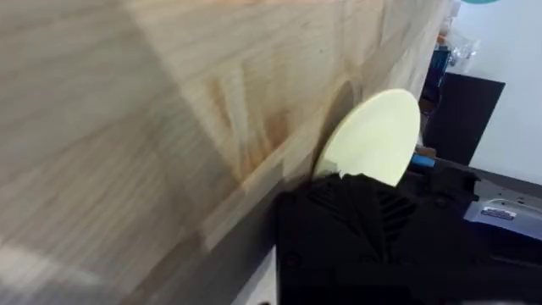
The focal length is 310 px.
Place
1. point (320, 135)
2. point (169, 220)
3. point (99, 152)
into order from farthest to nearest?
point (320, 135), point (169, 220), point (99, 152)

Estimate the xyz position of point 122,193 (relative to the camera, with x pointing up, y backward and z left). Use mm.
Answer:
(-9, -70, 33)

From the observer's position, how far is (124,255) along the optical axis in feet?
0.248

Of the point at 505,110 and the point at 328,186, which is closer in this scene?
the point at 328,186

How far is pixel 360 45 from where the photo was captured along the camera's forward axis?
0.207m

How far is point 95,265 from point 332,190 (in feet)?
0.388

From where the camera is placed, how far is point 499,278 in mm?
103

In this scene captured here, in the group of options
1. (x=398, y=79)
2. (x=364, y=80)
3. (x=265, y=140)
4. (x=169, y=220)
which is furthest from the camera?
(x=398, y=79)

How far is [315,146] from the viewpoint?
0.603 feet

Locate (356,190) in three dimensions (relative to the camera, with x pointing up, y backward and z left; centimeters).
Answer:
(-1.8, -16.0, -4.6)

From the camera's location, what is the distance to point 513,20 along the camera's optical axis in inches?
72.31

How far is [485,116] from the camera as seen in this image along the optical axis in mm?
1937

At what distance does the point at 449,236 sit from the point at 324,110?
90 mm

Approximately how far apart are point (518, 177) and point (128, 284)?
8.374ft

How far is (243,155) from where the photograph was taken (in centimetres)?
11.3

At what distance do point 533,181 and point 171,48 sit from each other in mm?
2585

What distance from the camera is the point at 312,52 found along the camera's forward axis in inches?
5.49

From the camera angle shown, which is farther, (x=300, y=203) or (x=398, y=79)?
(x=398, y=79)

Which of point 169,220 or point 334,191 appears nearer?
point 169,220

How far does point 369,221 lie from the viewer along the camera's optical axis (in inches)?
5.48

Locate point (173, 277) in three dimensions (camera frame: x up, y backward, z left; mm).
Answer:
(-38, -97, 30)

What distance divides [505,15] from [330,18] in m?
2.331

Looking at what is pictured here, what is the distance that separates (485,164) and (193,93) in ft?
8.088
